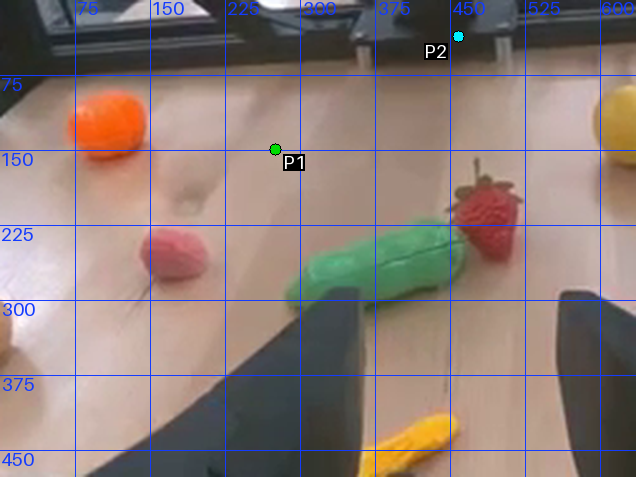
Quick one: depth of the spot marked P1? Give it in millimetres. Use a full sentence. Looking through the camera, the spot marked P1 is about 556 millimetres away.
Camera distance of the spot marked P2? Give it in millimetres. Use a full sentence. The image puts the spot marked P2 at a depth of 621 millimetres.
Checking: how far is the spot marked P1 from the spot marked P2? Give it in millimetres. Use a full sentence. The segment joining the spot marked P1 and the spot marked P2 has a length of 179 millimetres.
